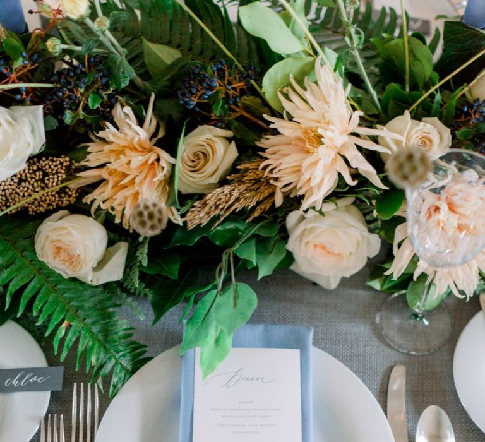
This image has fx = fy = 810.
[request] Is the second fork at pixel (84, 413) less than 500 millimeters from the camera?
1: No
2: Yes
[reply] 1
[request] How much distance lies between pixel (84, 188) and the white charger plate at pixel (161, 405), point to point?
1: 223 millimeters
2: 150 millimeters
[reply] 1
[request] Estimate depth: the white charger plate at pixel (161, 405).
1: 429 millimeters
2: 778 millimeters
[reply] 2
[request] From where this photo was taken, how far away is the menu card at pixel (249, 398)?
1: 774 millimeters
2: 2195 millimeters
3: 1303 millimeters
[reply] 1
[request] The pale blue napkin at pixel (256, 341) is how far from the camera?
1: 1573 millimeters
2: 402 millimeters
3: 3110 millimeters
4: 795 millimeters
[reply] 4
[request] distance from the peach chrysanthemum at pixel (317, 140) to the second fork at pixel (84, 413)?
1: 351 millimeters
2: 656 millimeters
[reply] 1
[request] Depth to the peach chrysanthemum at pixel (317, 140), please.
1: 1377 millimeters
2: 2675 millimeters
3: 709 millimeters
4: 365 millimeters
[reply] 3
